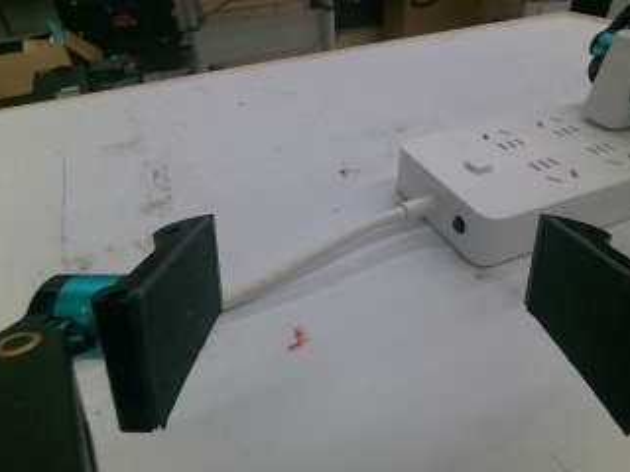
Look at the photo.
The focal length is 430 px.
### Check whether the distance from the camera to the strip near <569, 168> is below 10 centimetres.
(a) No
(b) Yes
(a)

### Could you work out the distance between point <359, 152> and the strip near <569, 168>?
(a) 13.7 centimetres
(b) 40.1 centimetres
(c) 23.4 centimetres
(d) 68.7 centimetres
(a)

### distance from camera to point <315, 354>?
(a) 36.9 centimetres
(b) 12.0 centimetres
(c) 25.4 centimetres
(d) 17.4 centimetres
(d)

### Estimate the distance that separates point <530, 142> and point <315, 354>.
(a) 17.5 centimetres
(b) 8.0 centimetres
(a)

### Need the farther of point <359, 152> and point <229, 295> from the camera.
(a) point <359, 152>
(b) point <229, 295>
(a)

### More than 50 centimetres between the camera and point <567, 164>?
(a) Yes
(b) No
(b)

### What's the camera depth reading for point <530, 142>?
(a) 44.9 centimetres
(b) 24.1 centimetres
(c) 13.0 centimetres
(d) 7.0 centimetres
(b)

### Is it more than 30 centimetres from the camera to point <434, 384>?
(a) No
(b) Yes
(a)

